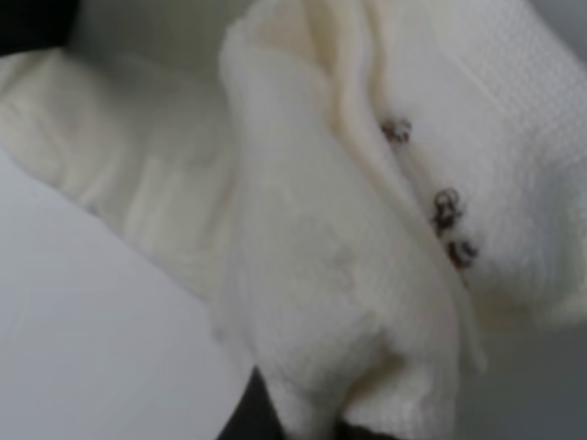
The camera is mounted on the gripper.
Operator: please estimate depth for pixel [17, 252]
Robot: Approx. 25.5 centimetres
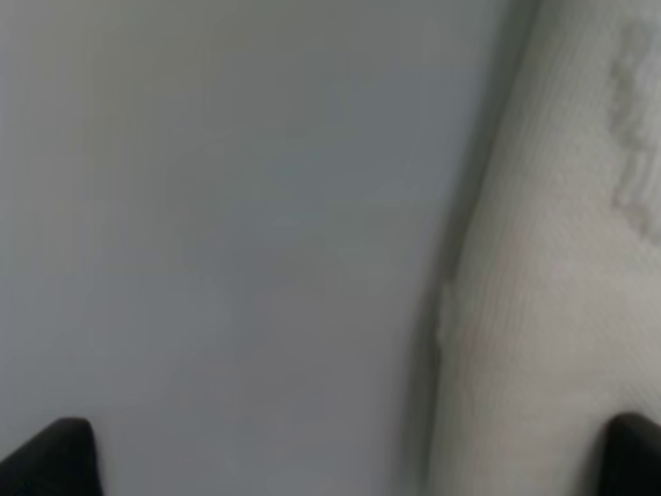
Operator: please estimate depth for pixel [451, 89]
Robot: Approx. 10.4 centimetres
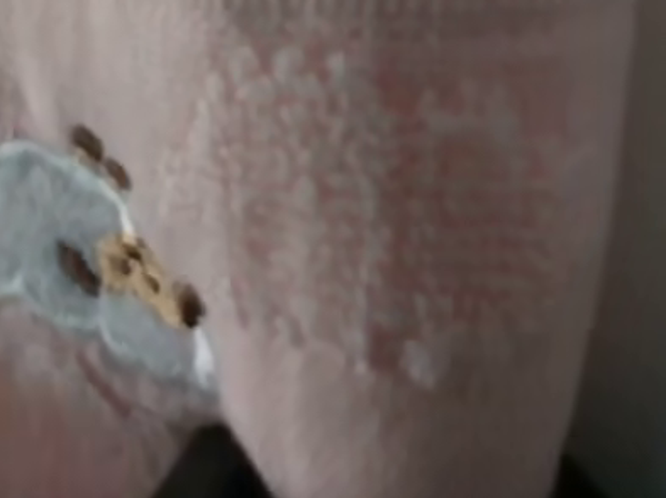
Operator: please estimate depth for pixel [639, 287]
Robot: Approx. 11.5 centimetres
